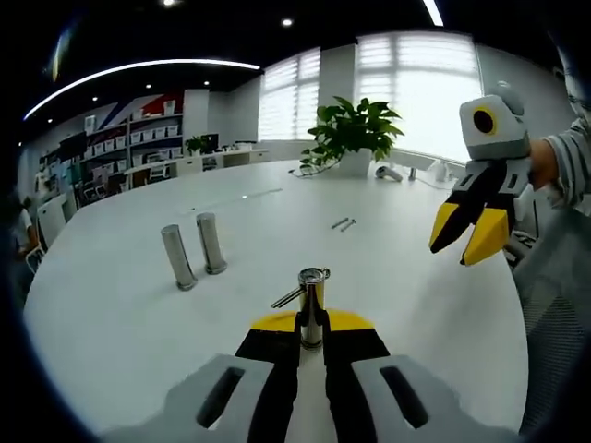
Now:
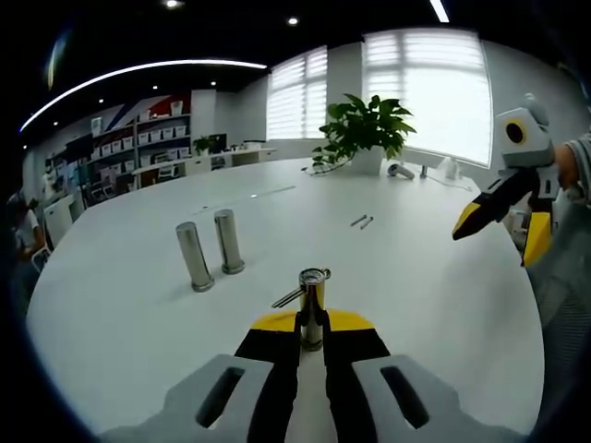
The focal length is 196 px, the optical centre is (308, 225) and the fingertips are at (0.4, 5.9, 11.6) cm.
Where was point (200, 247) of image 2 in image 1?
[183, 249]
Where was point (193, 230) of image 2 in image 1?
[177, 232]
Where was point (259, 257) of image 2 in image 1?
[241, 258]
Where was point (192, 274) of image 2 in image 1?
[177, 274]
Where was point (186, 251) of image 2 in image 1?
[170, 252]
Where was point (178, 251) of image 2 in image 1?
[163, 252]
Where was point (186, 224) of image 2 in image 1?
[170, 227]
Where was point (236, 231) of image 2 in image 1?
[217, 233]
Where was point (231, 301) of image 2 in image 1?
[212, 300]
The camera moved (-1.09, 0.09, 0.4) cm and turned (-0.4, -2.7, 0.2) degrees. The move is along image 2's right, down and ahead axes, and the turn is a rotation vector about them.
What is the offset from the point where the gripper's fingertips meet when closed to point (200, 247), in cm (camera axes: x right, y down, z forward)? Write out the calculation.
In image 1: (183, 249)
Lens distortion: too large to triangulate
Estimated depth ≈ 16.0 cm
Right of the camera ≈ -9.9 cm
Down from the camera ≈ 2.1 cm
From the fingertips = (right, down, depth) - fingertips = (-9.9, 2.1, 16.0) - (0.4, 5.9, 11.6) = (-10.3, -3.8, 4.4) cm
Between the fingers? no
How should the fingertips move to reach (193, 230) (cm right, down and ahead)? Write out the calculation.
In image 1: (177, 232)
Lens distortion: too large to triangulate
Estimated depth ≈ 14.7 cm
Right of the camera ≈ -9.8 cm
Down from the camera ≈ 0.4 cm
From the fingertips = (right, down, depth) - fingertips = (-9.8, 0.4, 14.7) - (0.4, 5.9, 11.6) = (-10.2, -5.5, 3.1) cm
Between the fingers? no
